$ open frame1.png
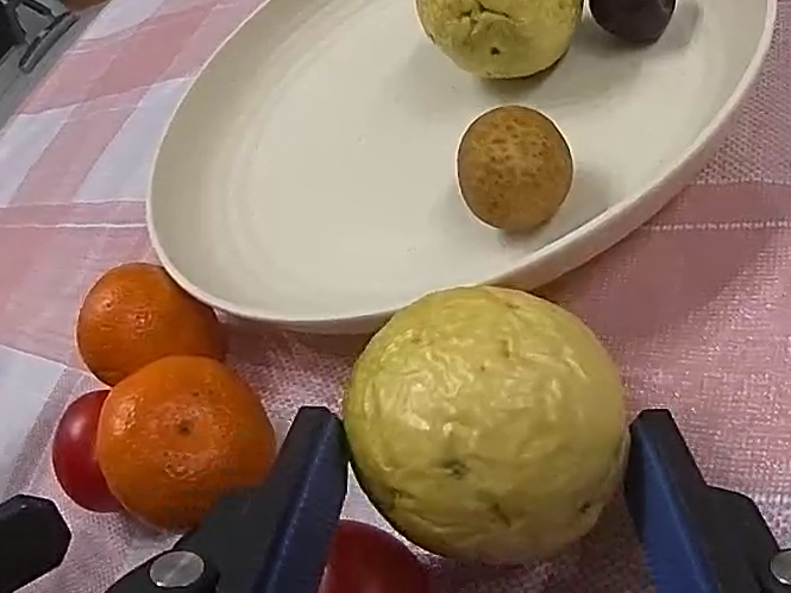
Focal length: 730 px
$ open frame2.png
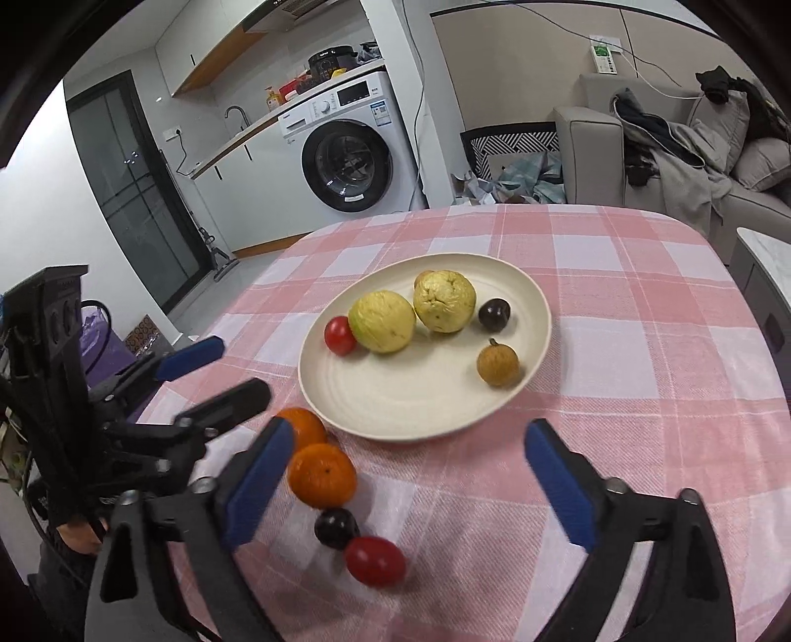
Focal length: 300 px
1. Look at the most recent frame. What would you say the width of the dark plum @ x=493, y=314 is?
2.7cm
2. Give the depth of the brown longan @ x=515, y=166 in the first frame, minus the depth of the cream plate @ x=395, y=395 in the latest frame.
-5.1cm
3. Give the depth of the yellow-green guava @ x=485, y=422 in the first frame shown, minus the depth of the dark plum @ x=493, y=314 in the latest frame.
-11.7cm
